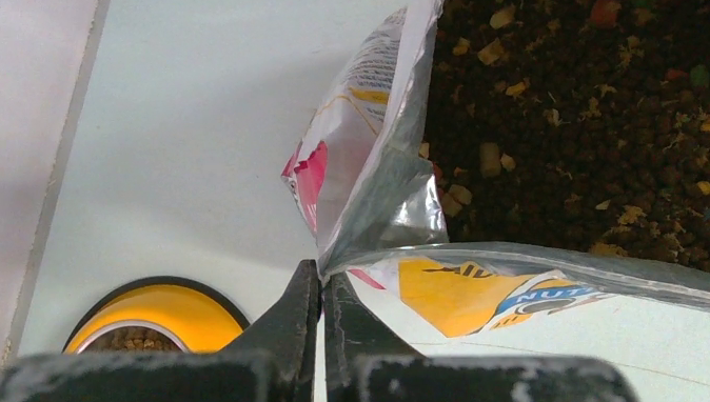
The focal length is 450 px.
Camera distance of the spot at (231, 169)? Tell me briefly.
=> 42.5 cm.
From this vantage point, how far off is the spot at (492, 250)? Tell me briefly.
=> Its depth is about 13.9 cm.
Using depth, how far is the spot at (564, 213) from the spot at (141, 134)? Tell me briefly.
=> Close to 39.6 cm.
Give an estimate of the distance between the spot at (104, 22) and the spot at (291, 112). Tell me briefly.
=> About 25.2 cm apart.
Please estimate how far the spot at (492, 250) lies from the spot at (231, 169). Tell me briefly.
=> Around 33.1 cm.
